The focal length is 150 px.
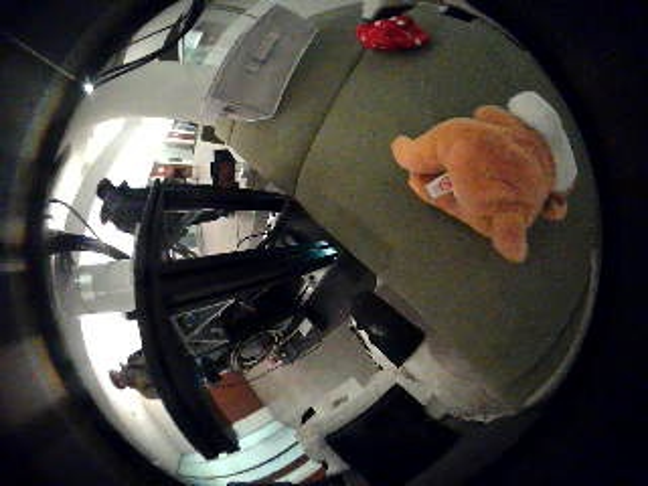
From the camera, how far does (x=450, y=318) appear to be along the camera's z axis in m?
0.139

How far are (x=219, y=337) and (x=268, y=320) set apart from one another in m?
0.146

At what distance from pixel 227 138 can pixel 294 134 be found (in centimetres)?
56.4

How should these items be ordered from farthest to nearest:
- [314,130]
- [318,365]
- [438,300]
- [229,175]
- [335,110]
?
[229,175], [318,365], [314,130], [335,110], [438,300]

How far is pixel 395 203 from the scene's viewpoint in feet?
0.576

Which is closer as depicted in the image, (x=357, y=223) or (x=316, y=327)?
(x=357, y=223)

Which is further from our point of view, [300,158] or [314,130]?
[300,158]

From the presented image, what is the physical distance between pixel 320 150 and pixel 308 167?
3.8 cm

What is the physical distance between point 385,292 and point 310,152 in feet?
2.103

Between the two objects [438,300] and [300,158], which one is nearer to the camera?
[438,300]

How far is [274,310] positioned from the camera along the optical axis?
0.419m

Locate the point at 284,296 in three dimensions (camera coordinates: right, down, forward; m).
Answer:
(-0.127, 0.202, 0.502)

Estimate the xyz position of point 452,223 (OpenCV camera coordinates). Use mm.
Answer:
(148, -17, 137)

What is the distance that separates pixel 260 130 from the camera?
36.0 centimetres

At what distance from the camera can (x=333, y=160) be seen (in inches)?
9.00

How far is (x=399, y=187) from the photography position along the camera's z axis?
0.557ft

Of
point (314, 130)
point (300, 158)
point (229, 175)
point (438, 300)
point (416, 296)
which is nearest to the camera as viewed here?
point (438, 300)

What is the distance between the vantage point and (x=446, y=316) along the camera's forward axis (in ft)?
0.469

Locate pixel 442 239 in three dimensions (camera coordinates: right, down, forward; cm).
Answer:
(13.9, 0.1, 14.5)

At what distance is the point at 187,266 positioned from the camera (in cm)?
13.2

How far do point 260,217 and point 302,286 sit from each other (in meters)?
0.327

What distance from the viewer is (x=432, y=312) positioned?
6.14 inches

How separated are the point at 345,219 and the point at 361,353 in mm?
853
